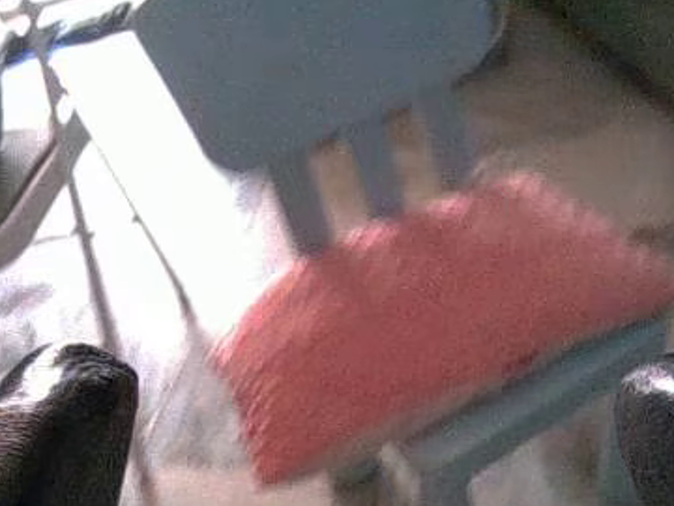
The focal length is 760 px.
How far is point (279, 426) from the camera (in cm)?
64.7
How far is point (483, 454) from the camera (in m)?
0.669
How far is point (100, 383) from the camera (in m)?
0.089
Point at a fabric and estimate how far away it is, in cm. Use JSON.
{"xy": [437, 302], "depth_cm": 68.5}
